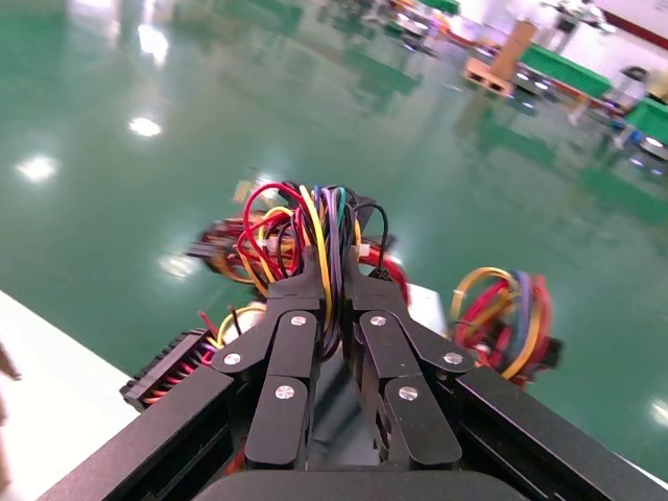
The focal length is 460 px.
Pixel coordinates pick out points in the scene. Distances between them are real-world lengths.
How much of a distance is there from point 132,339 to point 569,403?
2.006 meters

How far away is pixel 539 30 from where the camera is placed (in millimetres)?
6265

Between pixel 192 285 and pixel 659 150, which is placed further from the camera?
pixel 659 150

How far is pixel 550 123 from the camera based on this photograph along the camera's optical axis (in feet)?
17.847

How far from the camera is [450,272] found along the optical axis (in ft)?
8.556

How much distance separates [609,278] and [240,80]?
289.8 cm

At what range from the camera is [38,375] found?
556 millimetres

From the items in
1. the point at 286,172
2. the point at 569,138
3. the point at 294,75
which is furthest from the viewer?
the point at 569,138

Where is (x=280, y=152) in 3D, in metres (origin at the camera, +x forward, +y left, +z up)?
(2.650, 0.317, 0.569)

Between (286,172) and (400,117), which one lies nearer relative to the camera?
(286,172)

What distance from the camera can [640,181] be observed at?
17.067ft

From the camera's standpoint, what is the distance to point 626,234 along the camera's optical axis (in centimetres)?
392.6

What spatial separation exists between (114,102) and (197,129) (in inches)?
18.52

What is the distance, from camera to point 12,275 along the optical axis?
1.454 meters

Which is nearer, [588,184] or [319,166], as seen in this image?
[319,166]

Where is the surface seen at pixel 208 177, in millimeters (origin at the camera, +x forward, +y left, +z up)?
(2221, 625, 359)

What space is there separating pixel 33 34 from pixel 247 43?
162.3cm

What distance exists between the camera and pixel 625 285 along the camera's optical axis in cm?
326.8

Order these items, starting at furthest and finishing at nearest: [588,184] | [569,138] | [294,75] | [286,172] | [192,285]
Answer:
[569,138] → [588,184] → [294,75] → [286,172] → [192,285]

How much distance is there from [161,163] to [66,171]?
0.429m

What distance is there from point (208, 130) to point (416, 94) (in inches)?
106.68

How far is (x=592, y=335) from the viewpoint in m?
2.695

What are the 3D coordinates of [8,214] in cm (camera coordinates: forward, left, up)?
(162.8, 122.9, 13.7)
